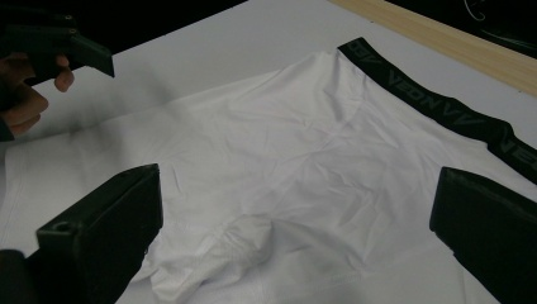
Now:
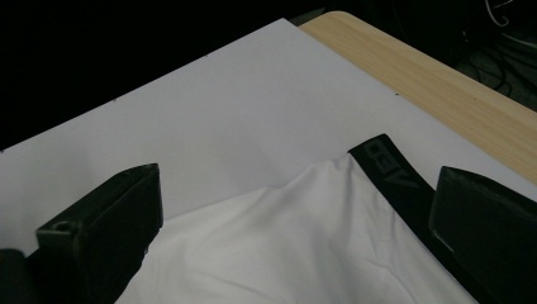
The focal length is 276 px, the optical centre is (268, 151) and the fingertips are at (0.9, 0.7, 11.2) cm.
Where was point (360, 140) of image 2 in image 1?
[345, 41]
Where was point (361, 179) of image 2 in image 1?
[344, 60]
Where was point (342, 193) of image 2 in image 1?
[332, 68]
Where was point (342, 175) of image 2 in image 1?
[332, 59]
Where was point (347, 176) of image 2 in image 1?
[335, 59]
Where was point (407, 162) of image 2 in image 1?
[375, 51]
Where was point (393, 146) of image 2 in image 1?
[367, 44]
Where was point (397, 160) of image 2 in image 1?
[369, 50]
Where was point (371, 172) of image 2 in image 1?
[351, 57]
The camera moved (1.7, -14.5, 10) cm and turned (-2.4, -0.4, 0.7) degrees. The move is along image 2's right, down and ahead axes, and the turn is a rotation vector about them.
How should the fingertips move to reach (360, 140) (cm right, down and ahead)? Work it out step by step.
In image 1: (345, 41)
Lens distortion: small
Without the rotation = (345, 41) rotated by (2.4, 0.4, -0.7) degrees = (347, 26)
Parallax in y = 26 - 140 = -114 px
Pixels from centre = 26 - 151 = -125 px
Depth = (focal length × move down - pixels from centre × move ahead) / parallax = (276 × (-14.5) - (-125) × 10) / (-114) = (-4002 - (-1250)) / (-114) = -2752 / (-114) = 24.1 cm
Right of the camera = (x - centre x) × depth / focal length = (360 - 268) × 24.1 / 276 = 8.0 cm
Down from the camera = (y - centre y) × depth / focal length = (140 - 151) × 24.1 / 276 = -1.0 cm
Offset = (right, down, depth) - fingertips = (8.0, -1.0, 24.1) - (0.9, 0.7, 11.2) = (7.1, -1.7, 12.9) cm
Between the fingers? no
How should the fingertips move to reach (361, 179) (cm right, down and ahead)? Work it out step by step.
In image 1: (344, 60)
Lens distortion: small
Without the rotation = (344, 60) rotated by (2.4, 0.4, -0.7) degrees = (346, 46)
Parallax in y = 46 - 179 = -133 px
Pixels from centre = 46 - 151 = -105 px
Depth = (focal length × move down - pixels from centre × move ahead) / parallax = (276 × (-14.5) - (-105) × 10) / (-133) = (-4002 - (-1050)) / (-133) = -2952 / (-133) = 22.2 cm
Right of the camera = (x - centre x) × depth / focal length = (361 - 268) × 22.2 / 276 = 7.5 cm
Down from the camera = (y - centre y) × depth / focal length = (179 - 151) × 22.2 / 276 = 2.3 cm
Offset = (right, down, depth) - fingertips = (7.5, 2.3, 22.2) - (0.9, 0.7, 11.2) = (6.6, 1.6, 11.0) cm
Between the fingers? no
